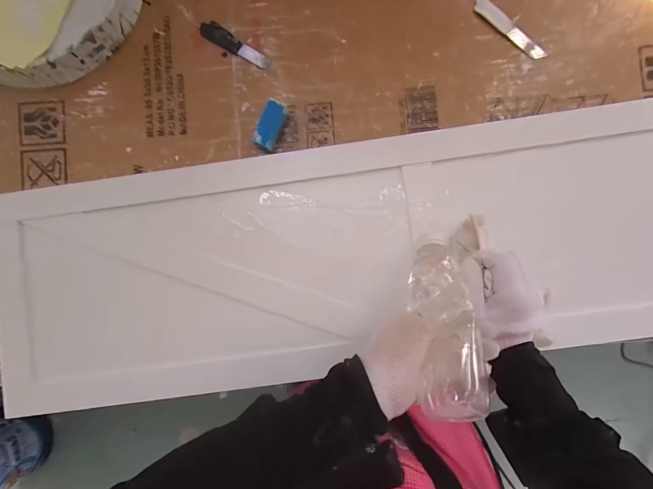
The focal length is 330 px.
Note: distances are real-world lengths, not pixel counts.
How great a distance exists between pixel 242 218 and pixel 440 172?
270 mm

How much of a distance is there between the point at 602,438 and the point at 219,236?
45.7cm

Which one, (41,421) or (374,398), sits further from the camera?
(41,421)

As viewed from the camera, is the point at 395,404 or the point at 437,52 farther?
the point at 437,52

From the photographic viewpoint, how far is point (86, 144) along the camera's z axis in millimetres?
449

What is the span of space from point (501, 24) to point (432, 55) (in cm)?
10.5

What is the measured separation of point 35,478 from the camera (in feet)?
3.687

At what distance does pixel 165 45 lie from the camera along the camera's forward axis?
1.501 ft

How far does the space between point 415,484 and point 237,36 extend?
22.75 inches

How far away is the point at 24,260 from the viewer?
0.438 metres

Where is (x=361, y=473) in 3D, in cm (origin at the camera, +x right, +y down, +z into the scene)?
(3.0, 19.7, 28.3)

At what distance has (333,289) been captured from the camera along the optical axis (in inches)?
17.82

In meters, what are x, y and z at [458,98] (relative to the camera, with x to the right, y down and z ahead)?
(0.181, -0.201, 0.452)

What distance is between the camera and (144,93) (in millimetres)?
454

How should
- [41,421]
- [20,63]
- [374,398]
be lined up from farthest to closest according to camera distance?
[41,421], [20,63], [374,398]

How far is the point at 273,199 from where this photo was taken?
43.7cm

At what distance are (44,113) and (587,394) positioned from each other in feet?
5.915

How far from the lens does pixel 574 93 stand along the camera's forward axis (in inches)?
17.68

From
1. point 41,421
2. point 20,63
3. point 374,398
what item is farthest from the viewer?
point 41,421

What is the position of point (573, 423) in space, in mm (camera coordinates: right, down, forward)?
(223, 163, 298)

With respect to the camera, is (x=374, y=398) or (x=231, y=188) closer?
(x=374, y=398)

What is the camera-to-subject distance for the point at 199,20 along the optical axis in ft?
1.491

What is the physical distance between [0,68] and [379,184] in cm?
50.3
